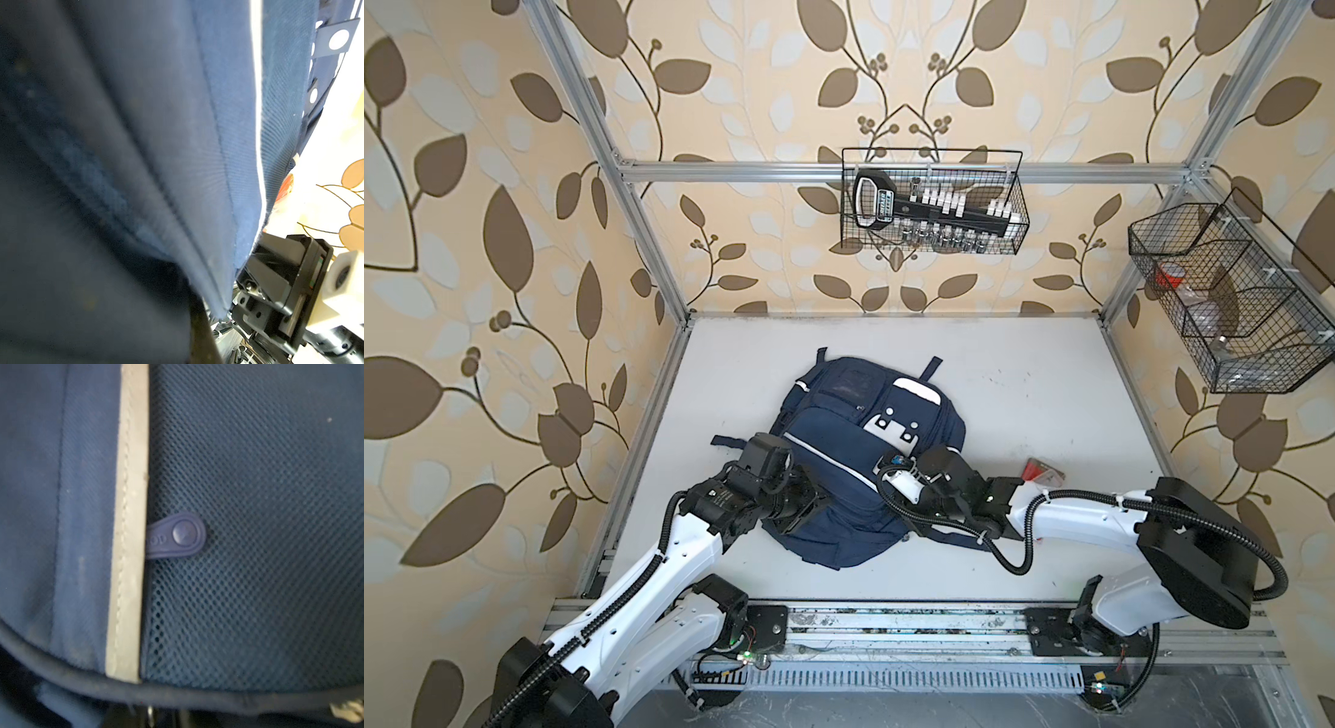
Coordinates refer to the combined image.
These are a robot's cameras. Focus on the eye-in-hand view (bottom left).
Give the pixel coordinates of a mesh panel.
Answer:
(287, 537)

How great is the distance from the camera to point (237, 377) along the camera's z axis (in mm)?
77

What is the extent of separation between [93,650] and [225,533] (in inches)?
2.39

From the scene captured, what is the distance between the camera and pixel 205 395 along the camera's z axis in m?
0.073

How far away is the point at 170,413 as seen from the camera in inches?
2.71

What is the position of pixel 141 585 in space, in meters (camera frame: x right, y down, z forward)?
(-0.014, 0.012, 0.069)

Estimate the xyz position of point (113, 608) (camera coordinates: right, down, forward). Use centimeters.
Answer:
(-2.4, 2.0, 6.8)

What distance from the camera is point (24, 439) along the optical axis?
0.062 meters

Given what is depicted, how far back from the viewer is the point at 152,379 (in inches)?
2.65

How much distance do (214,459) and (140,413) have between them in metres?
0.028

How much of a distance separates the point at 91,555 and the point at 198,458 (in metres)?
0.047

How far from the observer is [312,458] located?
7.9 centimetres

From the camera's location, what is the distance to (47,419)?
6.4cm

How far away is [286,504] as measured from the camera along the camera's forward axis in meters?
0.076

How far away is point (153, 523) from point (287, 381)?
72 mm
